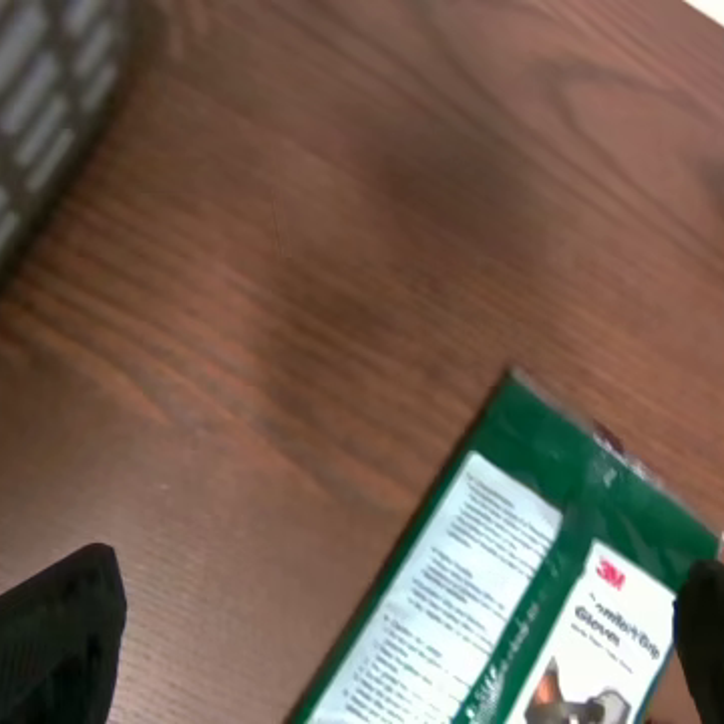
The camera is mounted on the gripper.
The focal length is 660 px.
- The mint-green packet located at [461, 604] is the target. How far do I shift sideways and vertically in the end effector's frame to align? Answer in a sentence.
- In the end effector's frame, pointing the fingers straight at the mint-green packet located at [461, 604] calls for a shift of 2.3 centimetres to the right and 13.8 centimetres down.
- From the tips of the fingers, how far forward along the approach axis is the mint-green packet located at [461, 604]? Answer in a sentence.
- The approach-axis offset between the TCP and the mint-green packet located at [461, 604] is 12.9 centimetres.
